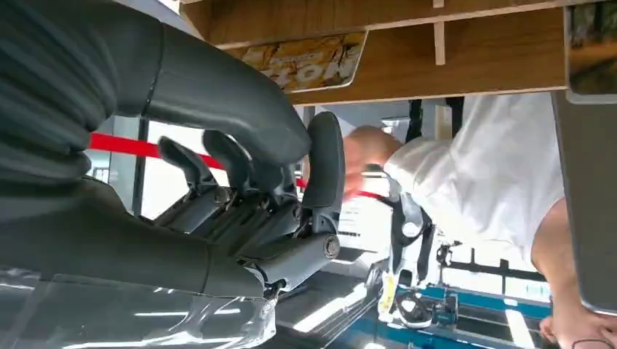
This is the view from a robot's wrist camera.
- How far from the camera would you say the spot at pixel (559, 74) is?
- approximately 0.12 metres
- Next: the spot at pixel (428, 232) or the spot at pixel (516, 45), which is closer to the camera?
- the spot at pixel (516, 45)
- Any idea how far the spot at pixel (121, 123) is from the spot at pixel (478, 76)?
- approximately 4.44 metres
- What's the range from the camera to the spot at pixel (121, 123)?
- approximately 3.84 metres
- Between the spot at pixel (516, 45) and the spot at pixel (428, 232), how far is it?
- approximately 1.93 metres
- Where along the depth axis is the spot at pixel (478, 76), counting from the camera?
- approximately 0.14 metres
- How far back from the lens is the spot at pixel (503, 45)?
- approximately 0.13 metres
